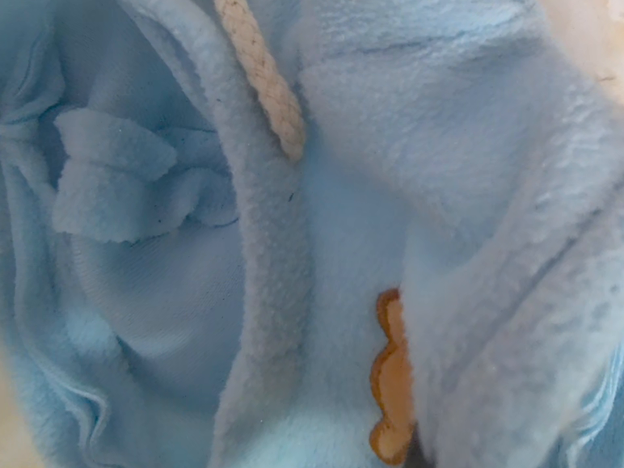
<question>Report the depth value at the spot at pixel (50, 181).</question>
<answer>0.138 metres.</answer>
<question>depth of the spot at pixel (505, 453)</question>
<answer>0.065 metres.</answer>
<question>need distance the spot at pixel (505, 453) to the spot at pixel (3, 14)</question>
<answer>0.120 metres.</answer>
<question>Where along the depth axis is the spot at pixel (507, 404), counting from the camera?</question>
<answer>0.065 metres.</answer>
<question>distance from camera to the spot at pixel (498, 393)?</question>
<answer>0.066 metres.</answer>
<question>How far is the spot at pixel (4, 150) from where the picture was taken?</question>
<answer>0.135 metres.</answer>
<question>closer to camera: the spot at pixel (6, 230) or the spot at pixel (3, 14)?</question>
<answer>The spot at pixel (3, 14).</answer>
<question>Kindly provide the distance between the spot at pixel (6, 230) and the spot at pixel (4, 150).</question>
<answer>0.017 metres.</answer>
